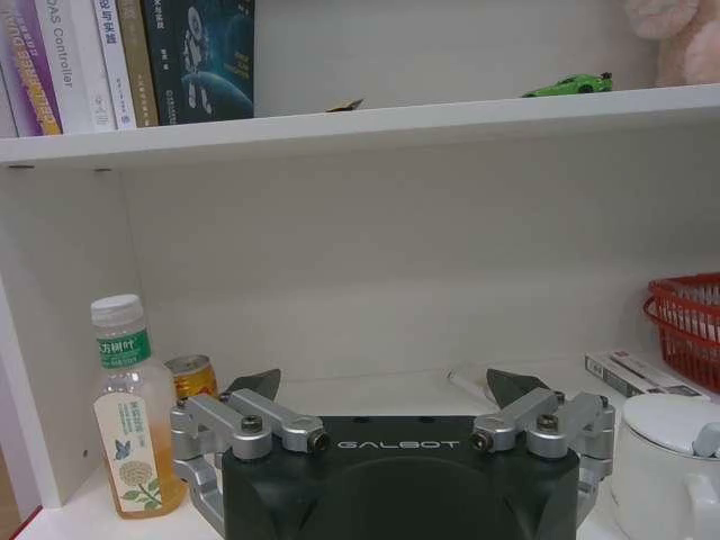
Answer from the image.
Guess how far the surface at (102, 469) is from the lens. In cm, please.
48.5
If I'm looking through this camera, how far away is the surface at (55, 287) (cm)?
44.6
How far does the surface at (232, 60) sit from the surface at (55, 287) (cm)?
31.4
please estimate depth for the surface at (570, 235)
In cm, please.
62.7
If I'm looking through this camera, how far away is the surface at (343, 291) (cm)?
63.6
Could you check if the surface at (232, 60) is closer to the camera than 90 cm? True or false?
true
